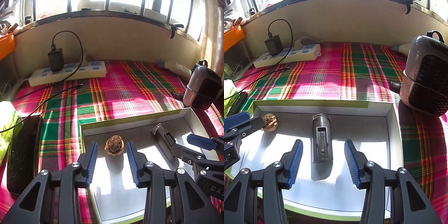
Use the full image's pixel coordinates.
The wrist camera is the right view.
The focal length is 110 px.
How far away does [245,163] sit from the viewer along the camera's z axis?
134 millimetres

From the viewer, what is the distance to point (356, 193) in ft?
0.38

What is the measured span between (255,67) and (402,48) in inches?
21.02

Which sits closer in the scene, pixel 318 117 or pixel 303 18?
pixel 318 117

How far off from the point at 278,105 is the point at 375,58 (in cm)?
28.8

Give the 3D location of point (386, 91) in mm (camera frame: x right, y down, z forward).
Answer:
(104, -42, 210)

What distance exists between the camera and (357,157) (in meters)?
0.09

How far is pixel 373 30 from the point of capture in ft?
1.05

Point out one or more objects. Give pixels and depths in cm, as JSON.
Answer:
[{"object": "plaid-covered table", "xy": [323, 78], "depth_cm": 24.2}, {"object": "shallow white cardboard box", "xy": [394, 123], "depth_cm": 14.1}, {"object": "dark metal cylinder", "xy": [322, 140], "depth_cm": 13.9}]

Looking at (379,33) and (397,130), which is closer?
(397,130)

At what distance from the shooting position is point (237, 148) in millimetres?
73

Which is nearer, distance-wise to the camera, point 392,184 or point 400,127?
point 392,184

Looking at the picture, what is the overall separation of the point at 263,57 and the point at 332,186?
454 mm

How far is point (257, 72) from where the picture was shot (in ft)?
1.03

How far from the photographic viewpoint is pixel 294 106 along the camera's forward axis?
17.5 cm

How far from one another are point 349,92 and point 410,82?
4.54 inches

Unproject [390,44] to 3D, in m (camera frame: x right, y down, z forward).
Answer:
(0.220, -0.260, 0.345)

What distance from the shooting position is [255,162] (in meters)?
0.14
